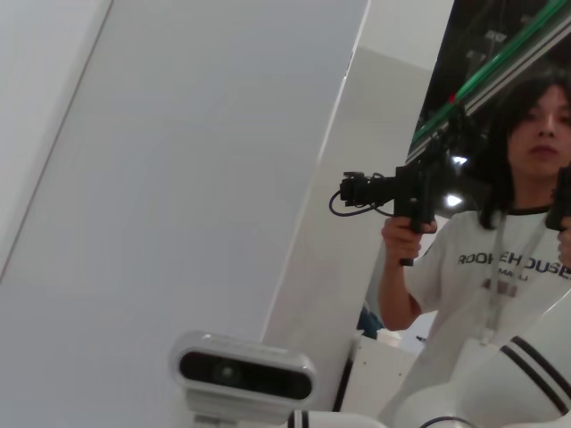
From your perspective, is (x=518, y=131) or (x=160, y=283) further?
(x=518, y=131)

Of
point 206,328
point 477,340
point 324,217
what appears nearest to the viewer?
point 206,328

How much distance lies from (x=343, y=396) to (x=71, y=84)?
4.255 ft

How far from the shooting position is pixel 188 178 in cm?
80.1

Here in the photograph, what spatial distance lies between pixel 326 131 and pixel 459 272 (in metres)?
0.45

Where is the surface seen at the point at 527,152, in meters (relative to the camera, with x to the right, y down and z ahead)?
(0.458, -0.119, 1.015)

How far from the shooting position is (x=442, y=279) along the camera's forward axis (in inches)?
43.62

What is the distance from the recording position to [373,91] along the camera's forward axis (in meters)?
1.88

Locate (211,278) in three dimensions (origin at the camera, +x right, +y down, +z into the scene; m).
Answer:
(-0.099, 0.090, 0.781)

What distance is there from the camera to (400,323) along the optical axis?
45.13 inches

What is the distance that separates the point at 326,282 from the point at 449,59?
11.408 ft

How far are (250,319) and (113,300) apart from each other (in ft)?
0.64

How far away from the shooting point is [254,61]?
0.83 metres

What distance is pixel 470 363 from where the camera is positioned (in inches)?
38.43

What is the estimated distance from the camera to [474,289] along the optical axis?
1.04 m

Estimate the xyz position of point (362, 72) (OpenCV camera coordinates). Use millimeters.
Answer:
(286, -498, 1892)

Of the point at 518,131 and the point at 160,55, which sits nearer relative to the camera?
the point at 160,55

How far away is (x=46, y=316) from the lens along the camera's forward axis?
763 millimetres

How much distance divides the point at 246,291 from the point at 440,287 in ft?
1.67

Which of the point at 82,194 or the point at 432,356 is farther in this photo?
the point at 432,356

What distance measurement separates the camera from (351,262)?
179.0cm

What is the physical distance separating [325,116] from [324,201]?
99.7 cm

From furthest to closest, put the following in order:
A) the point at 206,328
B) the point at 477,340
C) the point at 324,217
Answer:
1. the point at 324,217
2. the point at 477,340
3. the point at 206,328
